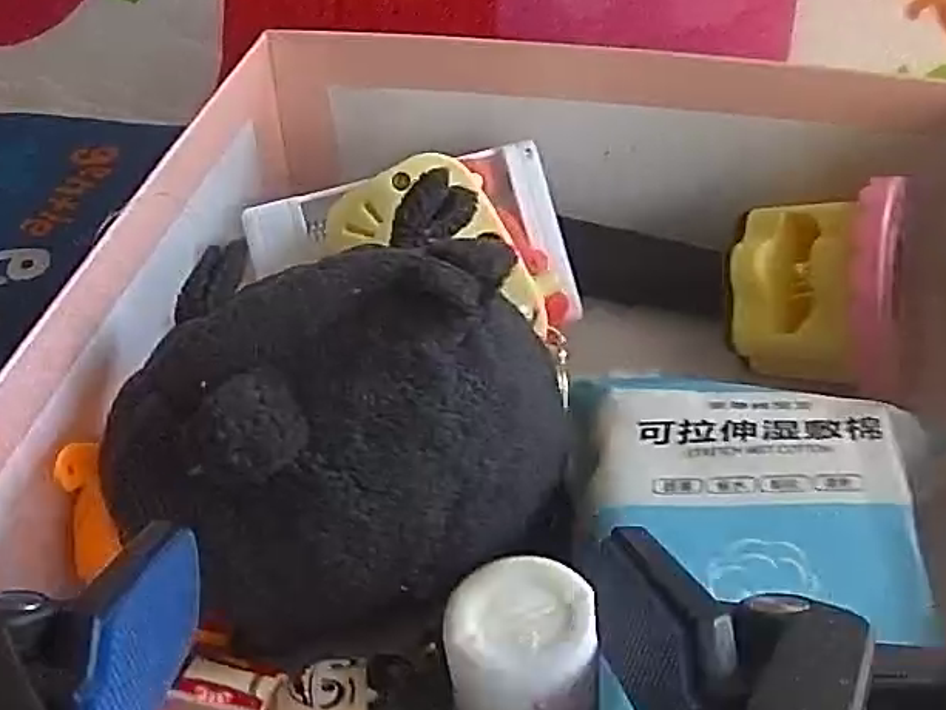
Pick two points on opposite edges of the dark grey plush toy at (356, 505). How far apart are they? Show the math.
Real size ≈ 7.0 cm
Opposite edges: (274, 274), (405, 640)
Size in pixels = √((405 - 274)² + (640 - 274)²) = 389 px
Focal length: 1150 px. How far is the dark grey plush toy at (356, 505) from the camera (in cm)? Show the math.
Depth = focal length × real size / size in pixels = 1150 × 7.0 / 389 = 20.7 cm
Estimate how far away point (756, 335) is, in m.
0.259
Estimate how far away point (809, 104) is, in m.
0.274
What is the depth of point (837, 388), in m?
0.250
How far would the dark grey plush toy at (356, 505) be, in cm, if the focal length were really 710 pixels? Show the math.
Depth = focal length × real size / size in pixels = 710 × 7.0 / 389 = 12.8 cm
